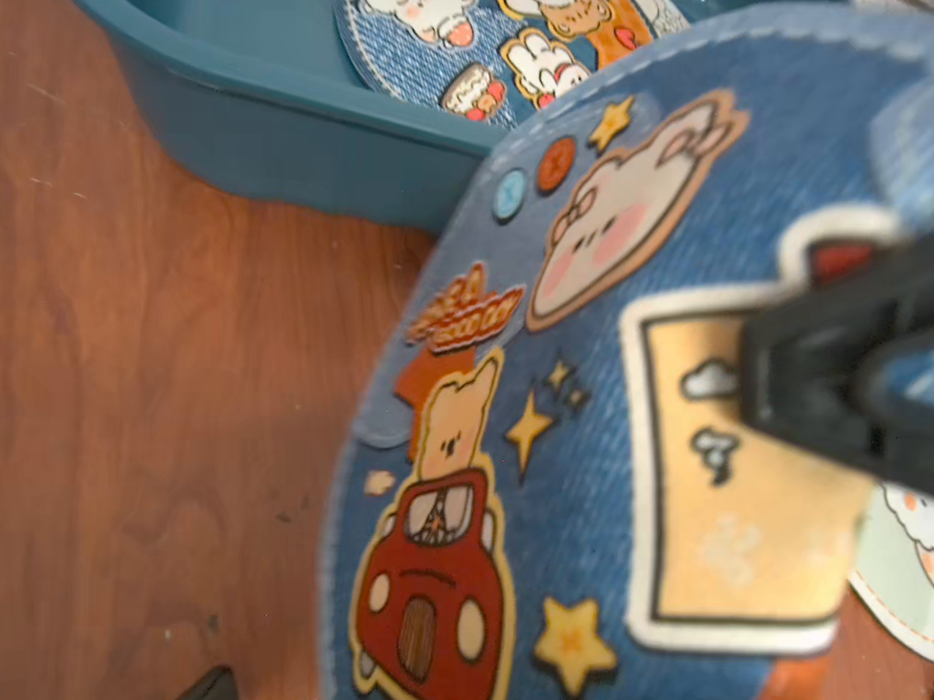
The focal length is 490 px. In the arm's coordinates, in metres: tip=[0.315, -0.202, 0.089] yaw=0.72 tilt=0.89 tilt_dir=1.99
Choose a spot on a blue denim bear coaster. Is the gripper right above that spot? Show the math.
Blue denim bear coaster: at (473, 29)
Where the gripper would land: (404, 643)
Offset right in the picture ≈ 0.016 m
Offset up in the picture ≈ 0.263 m
Picture right, in the arm's axes = (cos(yaw), sin(yaw)) = (cos(0.72), sin(0.72)) = (0.752, 0.659)
Picture up, in the arm's axes = (-sin(yaw), cos(yaw)) = (-0.659, 0.752)
Move = offset right × picture right + offset up × picture up = 0.016 × (0.752, 0.659) + 0.263 × (-0.659, 0.752) = (-0.161, 0.208) m
Goal = tip + move = (0.315, -0.202) + (-0.161, 0.208) = (0.154, 0.006) m
Distance to move = √((-0.161)² + 0.208²) = 0.263 m
Lined up (within 0.02 m)? 0.263 ≥ 0.02, so no
